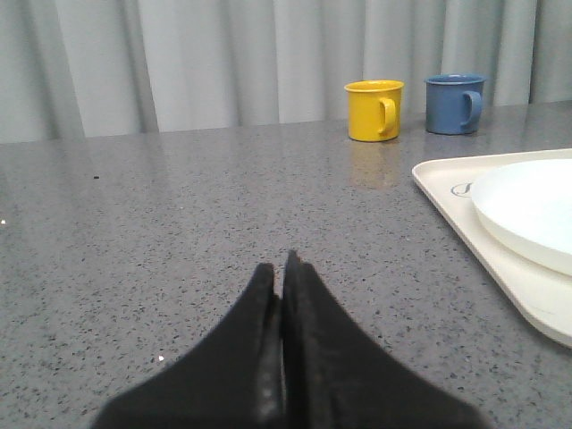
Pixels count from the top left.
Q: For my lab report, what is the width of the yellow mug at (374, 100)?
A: about 64 millimeters
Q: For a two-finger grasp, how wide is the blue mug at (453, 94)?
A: about 70 millimeters
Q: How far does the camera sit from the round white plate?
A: about 362 millimeters
